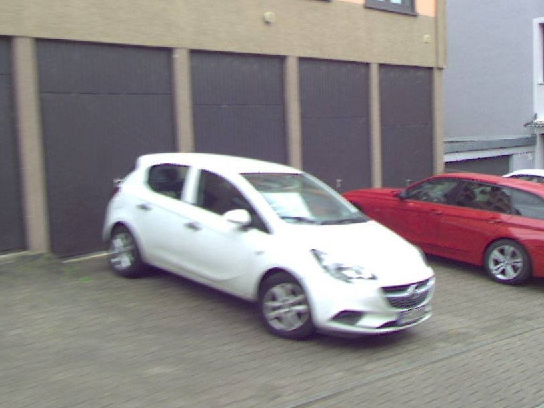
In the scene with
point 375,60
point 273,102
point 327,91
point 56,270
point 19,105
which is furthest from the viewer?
point 375,60

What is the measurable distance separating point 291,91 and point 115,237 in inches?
196

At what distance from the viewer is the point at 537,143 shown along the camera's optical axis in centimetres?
2097

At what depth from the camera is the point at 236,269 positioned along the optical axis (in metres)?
6.46

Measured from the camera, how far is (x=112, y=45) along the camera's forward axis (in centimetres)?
913

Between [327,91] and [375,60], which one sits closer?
[327,91]

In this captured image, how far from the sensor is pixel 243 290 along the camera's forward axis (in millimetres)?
6475

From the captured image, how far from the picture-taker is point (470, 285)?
29.7 ft

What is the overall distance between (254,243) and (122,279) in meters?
2.07

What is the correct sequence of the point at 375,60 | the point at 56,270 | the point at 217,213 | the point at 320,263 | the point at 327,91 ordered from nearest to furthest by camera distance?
the point at 320,263, the point at 217,213, the point at 56,270, the point at 327,91, the point at 375,60

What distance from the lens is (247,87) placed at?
11005 mm

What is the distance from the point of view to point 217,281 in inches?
265

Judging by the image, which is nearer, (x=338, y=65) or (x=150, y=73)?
(x=150, y=73)

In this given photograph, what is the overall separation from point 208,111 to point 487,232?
458cm

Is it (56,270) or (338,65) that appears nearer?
(56,270)

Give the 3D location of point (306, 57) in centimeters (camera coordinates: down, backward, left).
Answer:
(-254, -1191, -61)

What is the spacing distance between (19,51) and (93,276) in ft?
9.47

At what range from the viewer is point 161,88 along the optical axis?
971 cm

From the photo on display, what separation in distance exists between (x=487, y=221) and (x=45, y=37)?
6628 millimetres

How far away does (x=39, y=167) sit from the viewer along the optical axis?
8.33 m

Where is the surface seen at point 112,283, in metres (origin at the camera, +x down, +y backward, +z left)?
(0.85, -7.35, 1.78)

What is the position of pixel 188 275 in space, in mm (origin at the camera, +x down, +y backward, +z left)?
(741, -7122, 902)

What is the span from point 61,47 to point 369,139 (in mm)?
6857
